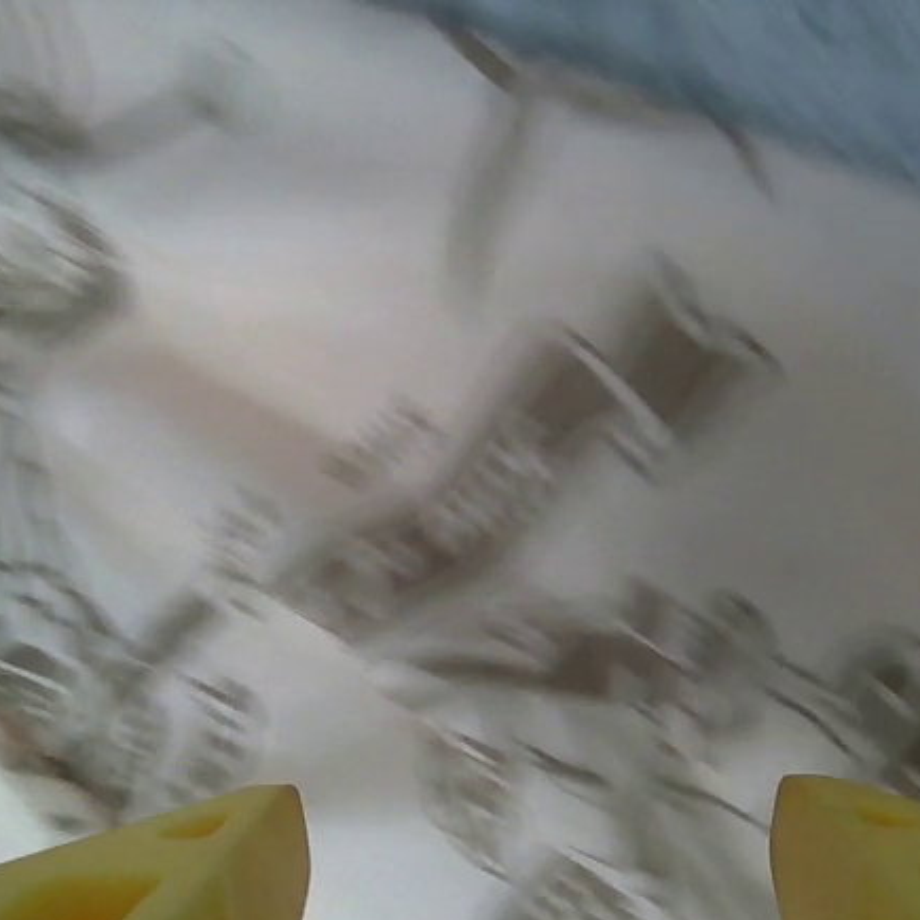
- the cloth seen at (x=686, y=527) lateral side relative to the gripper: Right
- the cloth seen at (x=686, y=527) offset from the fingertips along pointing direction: 4 centimeters
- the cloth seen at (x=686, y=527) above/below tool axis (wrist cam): 2 centimeters up
